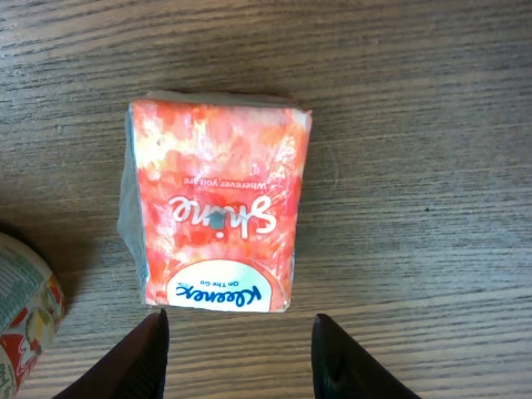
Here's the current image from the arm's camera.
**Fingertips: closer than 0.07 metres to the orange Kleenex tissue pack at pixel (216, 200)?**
Yes.

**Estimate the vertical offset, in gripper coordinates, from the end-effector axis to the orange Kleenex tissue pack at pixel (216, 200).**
0.029 metres up.

